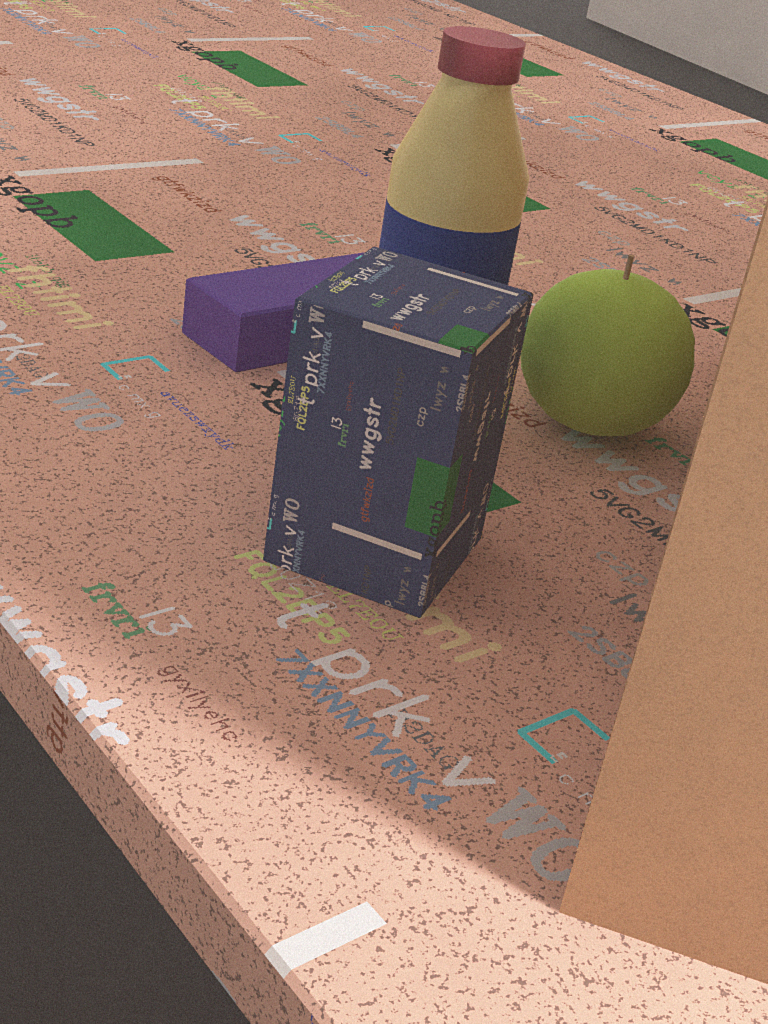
How far back from the lens is the box at (392, 425)?
Answer: Depth: 43.3 centimeters.
How far back from the lens is pixel (374, 561)?
Answer: Depth: 45.8 centimeters.
How far back from the lens is pixel (209, 351)?
Answer: Depth: 60.9 centimeters.
How far back from the lens is pixel (39, 47)?
Answer: Depth: 101.0 centimeters.
How far back from the lens is pixel (512, 313)?
Answer: Depth: 44.3 centimeters.
How far back from the lens is pixel (45, 847)?
Answer: Depth: 139.3 centimeters.
distance camera pixel (431, 469)
Answer: Its depth is about 43.4 centimeters.
What distance is there between the box at (392, 425) and pixel (209, 351)?
Answer: About 19.7 centimeters apart.
